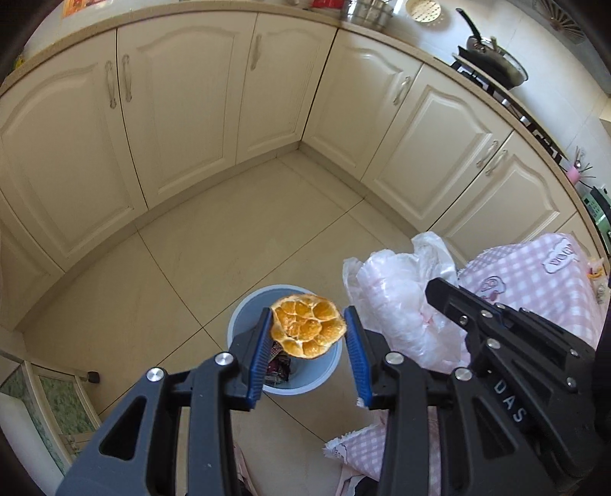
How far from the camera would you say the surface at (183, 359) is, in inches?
Maybe 23.2 inches.

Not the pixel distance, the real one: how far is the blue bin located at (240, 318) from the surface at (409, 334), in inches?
Straight line: 16.9 inches.

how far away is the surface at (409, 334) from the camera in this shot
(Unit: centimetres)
Somewhere near 12.5 centimetres.

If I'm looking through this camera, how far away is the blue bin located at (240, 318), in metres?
The depth is 0.488 metres.

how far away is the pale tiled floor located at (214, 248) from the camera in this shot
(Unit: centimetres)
Maybe 81.0 centimetres.

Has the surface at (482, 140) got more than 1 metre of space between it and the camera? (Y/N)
N

